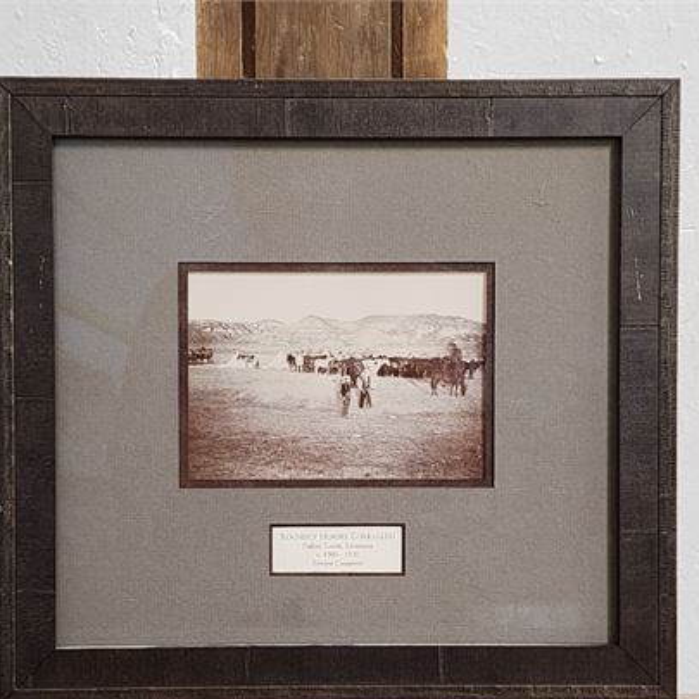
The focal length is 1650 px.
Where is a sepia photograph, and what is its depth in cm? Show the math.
Position in the image: (335, 373)
Endpoints: (180, 377), (491, 373)
Span in pixels = sqrt((491 - 180)^2 + (377 - 373)^2) = 311 px
Physical span: about 17.8 cm
Distance = focal length * physical span / span in pixels = 1650 * 17.8 / 311 = 94.4 cm
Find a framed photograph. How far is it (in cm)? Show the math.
Position in the image: (337, 389)
Endpoints: (0, 389), (673, 394)
Span in pixels = sqrt((673 - 0)^2 + (394 - 389)^2) = 673 px
Physical span: about 38.6 cm
Distance = focal length * physical span / span in pixels = 1650 * 38.6 / 673 = 94.6 cm
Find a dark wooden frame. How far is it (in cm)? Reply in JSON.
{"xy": [340, 119], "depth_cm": 94.0}
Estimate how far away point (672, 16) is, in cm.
105.6
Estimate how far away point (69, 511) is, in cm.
94.2
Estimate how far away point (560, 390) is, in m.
0.949
